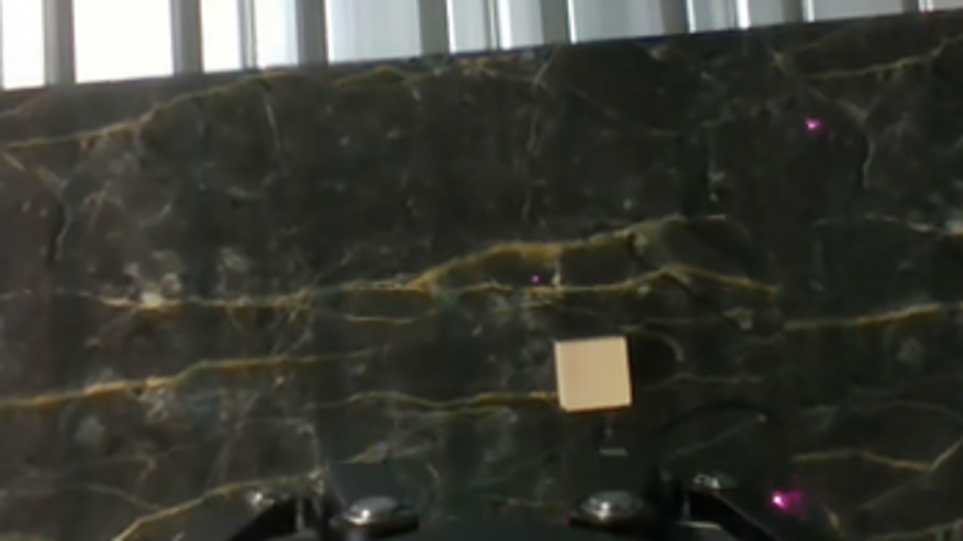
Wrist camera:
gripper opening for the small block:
2.2 centimetres
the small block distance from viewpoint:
37.9 centimetres
